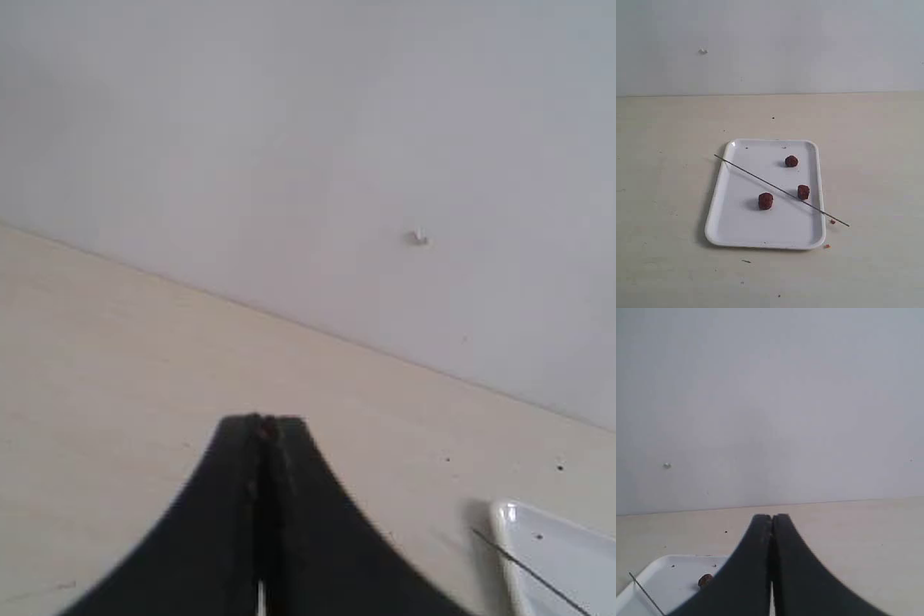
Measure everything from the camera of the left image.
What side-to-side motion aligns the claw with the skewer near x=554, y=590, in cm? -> right: 19.2
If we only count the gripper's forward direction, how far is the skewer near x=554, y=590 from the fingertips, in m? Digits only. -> 0.273
